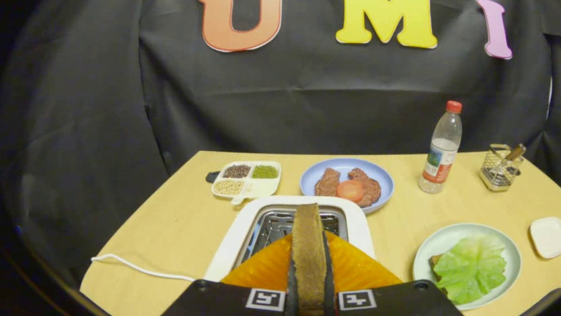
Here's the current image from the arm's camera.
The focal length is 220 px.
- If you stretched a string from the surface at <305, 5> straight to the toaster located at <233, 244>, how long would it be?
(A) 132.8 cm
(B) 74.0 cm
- (B)
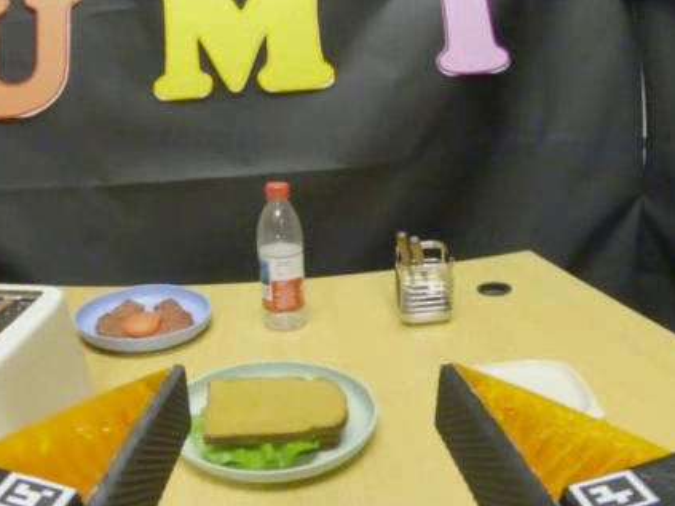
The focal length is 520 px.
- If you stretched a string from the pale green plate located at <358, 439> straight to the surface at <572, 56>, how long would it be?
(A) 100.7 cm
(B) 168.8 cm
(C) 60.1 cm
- (A)
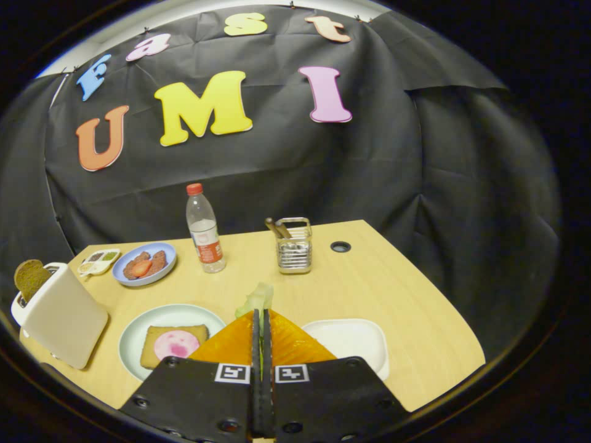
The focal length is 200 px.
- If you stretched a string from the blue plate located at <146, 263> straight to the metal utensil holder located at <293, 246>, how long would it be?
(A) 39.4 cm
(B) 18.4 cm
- (A)
